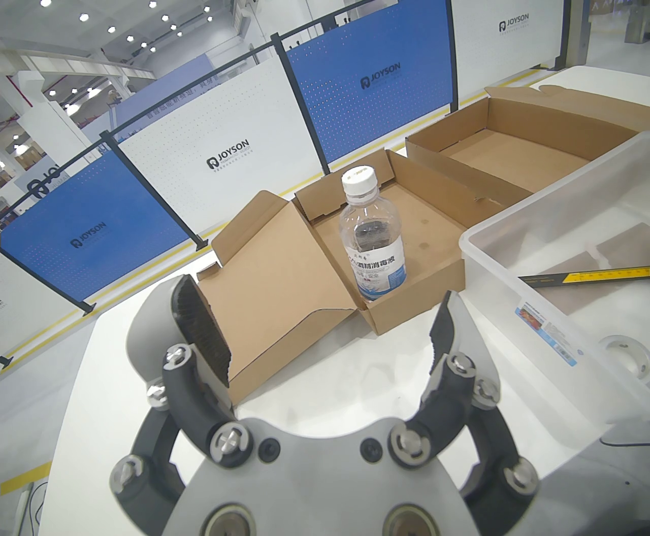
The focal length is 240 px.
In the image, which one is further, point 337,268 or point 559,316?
point 337,268

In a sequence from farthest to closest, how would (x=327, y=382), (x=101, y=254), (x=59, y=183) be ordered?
(x=101, y=254)
(x=59, y=183)
(x=327, y=382)

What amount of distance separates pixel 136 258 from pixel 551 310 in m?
3.062

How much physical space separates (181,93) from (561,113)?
2432mm

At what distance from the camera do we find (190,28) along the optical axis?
2.676 meters

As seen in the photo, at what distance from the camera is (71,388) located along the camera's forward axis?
177.3cm

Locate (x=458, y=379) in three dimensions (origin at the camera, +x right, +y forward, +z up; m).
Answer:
(0.045, 0.077, -0.033)

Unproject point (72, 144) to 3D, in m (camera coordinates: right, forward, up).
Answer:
(-2.519, 2.263, 1.359)

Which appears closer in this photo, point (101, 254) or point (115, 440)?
point (115, 440)

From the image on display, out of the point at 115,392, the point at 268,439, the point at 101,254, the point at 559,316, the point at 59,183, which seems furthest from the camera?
the point at 101,254

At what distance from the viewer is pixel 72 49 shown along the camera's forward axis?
2459mm

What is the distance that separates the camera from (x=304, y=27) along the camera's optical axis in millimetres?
1806

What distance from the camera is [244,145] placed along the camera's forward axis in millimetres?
2115

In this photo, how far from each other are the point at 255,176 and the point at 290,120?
0.589 metres

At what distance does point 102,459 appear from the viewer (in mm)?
327

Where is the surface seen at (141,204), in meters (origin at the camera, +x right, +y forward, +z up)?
(-1.620, 2.147, 0.670)

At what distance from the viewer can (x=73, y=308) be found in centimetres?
269.1

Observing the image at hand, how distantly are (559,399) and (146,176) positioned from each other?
2.703 m

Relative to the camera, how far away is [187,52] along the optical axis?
110.65 inches

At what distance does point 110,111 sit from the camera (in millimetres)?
2379

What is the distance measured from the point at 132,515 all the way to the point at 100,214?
113.03 inches

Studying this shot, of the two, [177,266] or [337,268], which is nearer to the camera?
[337,268]

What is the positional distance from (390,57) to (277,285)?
2.590 m
